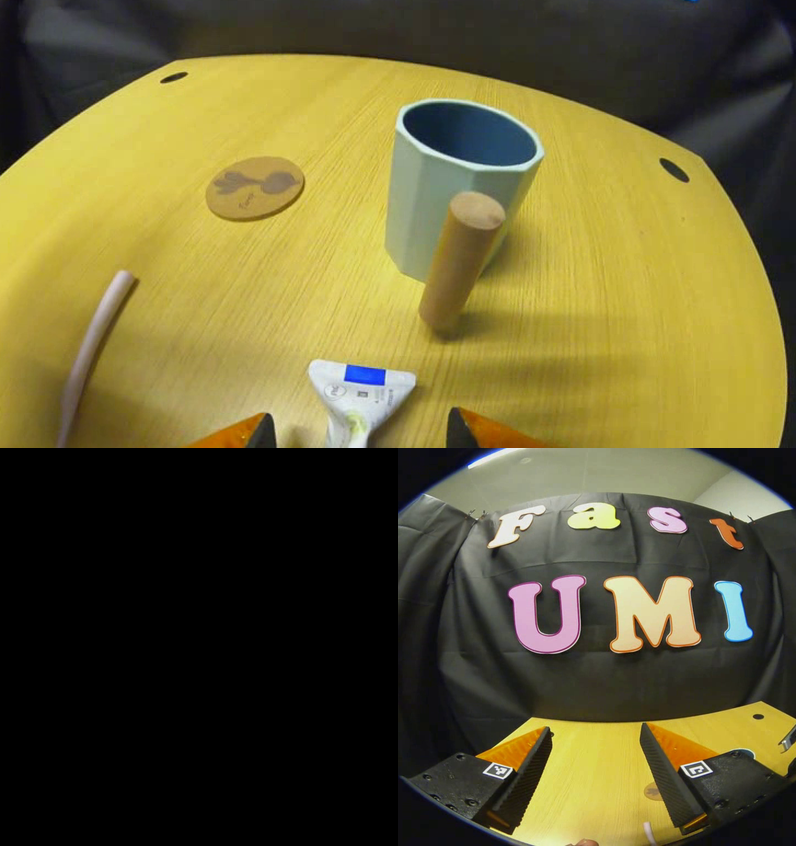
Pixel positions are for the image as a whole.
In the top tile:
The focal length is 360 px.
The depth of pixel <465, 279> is 14 centimetres.
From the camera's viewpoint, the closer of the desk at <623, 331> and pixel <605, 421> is pixel <605, 421>.
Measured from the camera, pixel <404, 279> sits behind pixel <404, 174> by 4 centimetres.
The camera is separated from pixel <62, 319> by 15 centimetres.
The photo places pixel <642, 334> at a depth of 19 centimetres.
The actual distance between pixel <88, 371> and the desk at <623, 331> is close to 35 centimetres.
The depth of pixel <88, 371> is 13 centimetres.
